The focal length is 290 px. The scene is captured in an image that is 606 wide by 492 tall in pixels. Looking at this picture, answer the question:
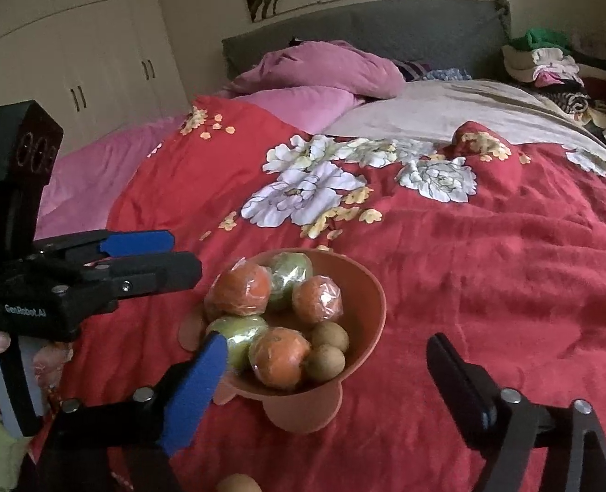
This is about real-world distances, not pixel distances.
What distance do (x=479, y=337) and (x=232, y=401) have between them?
16.7 cm

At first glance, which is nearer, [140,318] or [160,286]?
[160,286]

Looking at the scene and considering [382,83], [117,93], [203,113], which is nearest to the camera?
[203,113]

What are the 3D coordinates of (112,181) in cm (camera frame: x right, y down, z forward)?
(-32.6, -11.2, 39.8)

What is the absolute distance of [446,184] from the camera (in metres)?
0.300

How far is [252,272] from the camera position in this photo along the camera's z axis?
0.603ft

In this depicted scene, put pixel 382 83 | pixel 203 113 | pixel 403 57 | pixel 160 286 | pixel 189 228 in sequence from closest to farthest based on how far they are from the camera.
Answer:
pixel 160 286 → pixel 189 228 → pixel 203 113 → pixel 382 83 → pixel 403 57

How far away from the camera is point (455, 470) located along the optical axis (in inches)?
3.48

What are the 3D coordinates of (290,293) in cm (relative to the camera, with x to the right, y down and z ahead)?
(-1.0, 3.6, 21.5)

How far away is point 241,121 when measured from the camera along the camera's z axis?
0.478 meters

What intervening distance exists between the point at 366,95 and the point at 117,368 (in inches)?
40.40

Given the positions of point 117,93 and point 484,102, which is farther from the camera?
point 117,93

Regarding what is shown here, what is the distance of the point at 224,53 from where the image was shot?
197.8 centimetres

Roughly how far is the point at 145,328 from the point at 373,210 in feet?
0.838

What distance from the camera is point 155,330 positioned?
0.236 metres

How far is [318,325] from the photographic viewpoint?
0.601 feet

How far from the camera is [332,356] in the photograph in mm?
154

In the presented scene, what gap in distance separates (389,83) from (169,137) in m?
0.791

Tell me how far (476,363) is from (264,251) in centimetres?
20.0

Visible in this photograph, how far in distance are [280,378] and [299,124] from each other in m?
0.553

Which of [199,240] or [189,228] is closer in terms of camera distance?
[199,240]

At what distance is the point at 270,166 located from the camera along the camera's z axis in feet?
1.608

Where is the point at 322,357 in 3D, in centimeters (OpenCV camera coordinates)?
(1.1, 6.4, 15.5)
